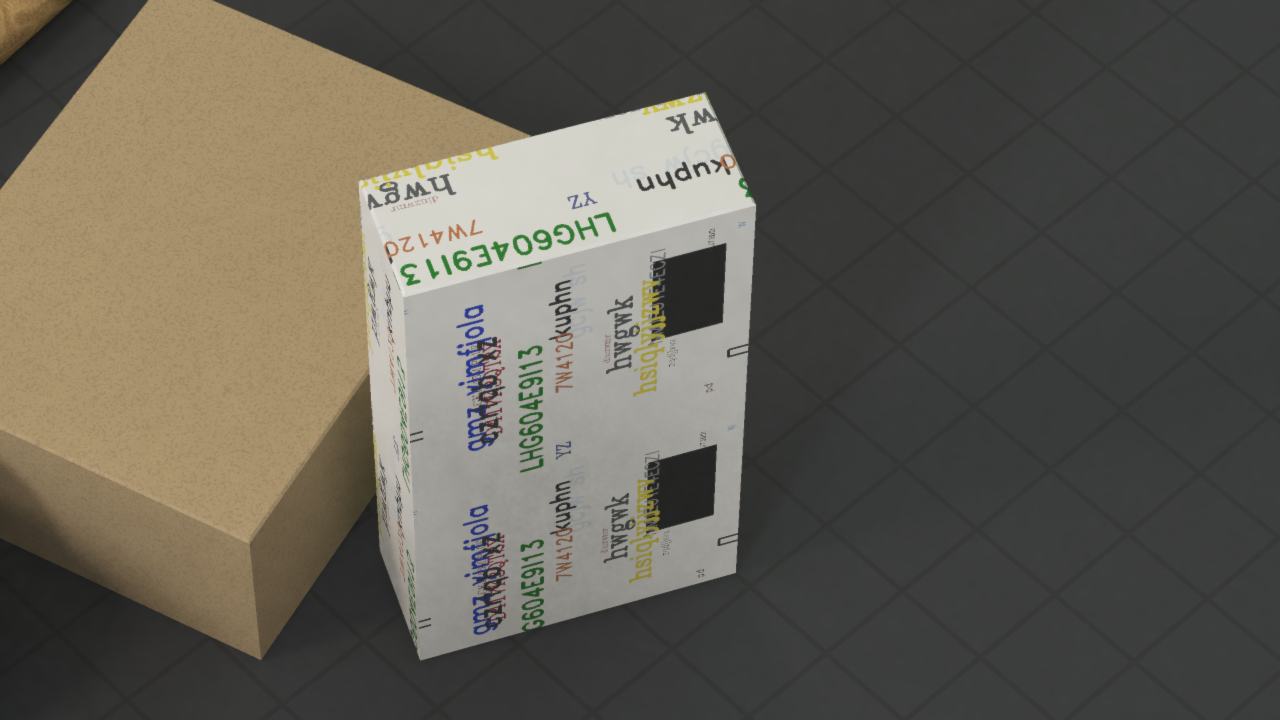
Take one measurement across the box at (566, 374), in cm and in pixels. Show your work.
Actual size ~ 11.1 cm
Endpoints: (373, 424), (748, 328)
Size in the image = sqrt((748 - 373)**2 + (424 - 328)**2) = 387 px
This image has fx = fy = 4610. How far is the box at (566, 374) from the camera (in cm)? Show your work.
Distance = focal length * actual size / size in the image = 4610 * 11.1 / 387 = 132.2 cm
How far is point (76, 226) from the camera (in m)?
1.337
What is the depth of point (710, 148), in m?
1.212
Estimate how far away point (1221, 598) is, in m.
1.341
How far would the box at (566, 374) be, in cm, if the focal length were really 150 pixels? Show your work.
Distance = focal length * actual size / size in the image = 150 * 11.1 / 387 = 4.3 cm
